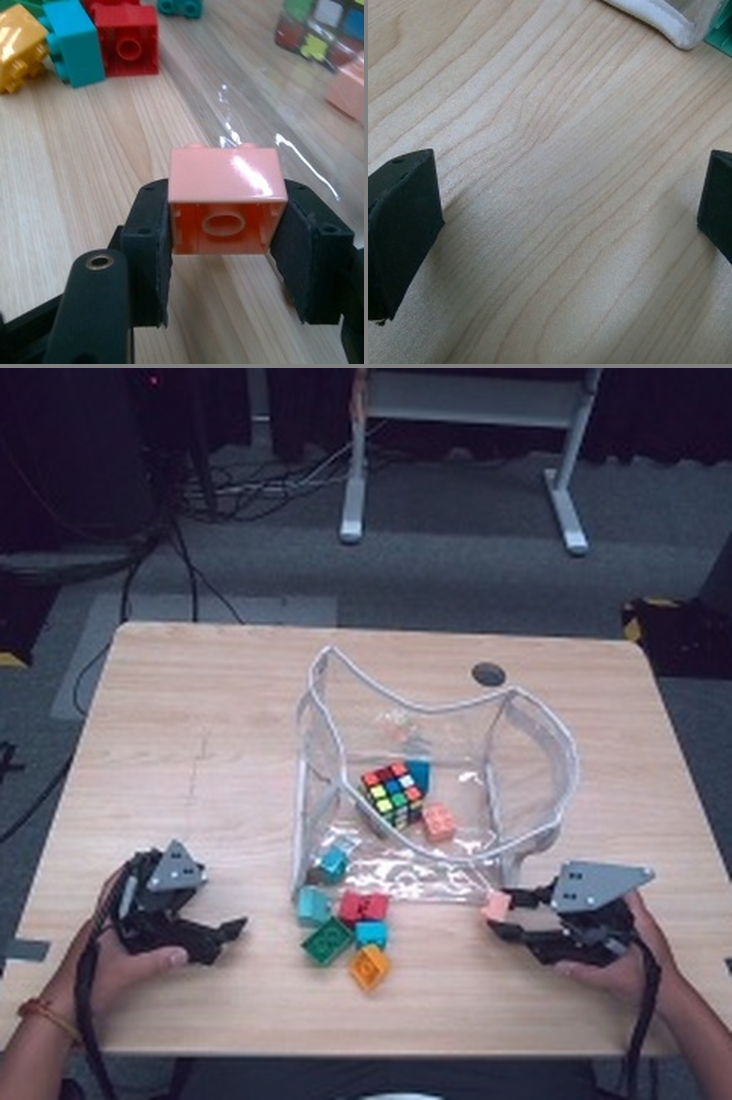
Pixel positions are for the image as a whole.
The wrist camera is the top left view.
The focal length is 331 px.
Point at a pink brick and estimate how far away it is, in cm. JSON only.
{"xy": [226, 200], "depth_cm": 8.3}
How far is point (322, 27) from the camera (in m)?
0.193
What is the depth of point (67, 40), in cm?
15.8
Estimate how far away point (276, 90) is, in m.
0.193
